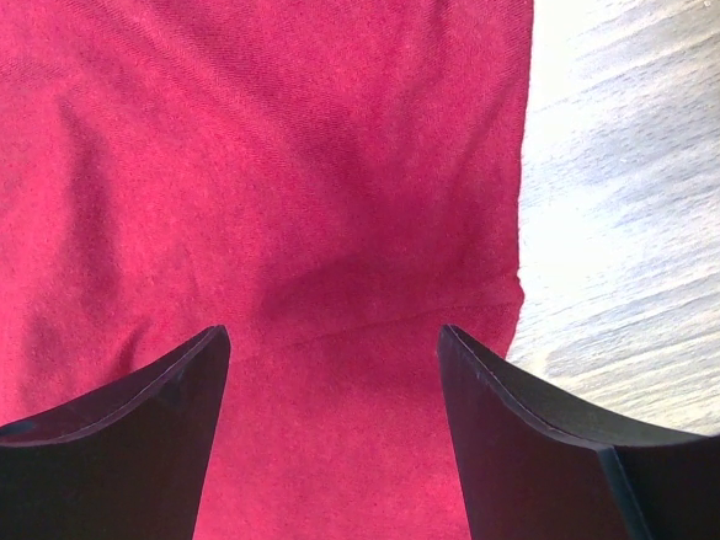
Need depth of the point at <341, 74> from the camera. Answer in cm.
Answer:
15.2
Guess how far the point at <431, 346> is from the lens. Answer in cm.
Answer:
17.8
Report the depth value at the point at <187, 97>. Answer in cm.
Answer:
15.8
Farther one, the point at <369, 357> or the point at <483, 455>?
Answer:
point at <369, 357>
Can you estimate how far the point at <187, 97> is from the point at <431, 346>? Answer in cm.
Answer:
12.0
Checking: how far is the point at <716, 396> from my camera right now? Answer in cm.
Answer:
17.4
How far from the camera would you say the point at <207, 480> is? Answer in cm.
Answer:
20.0
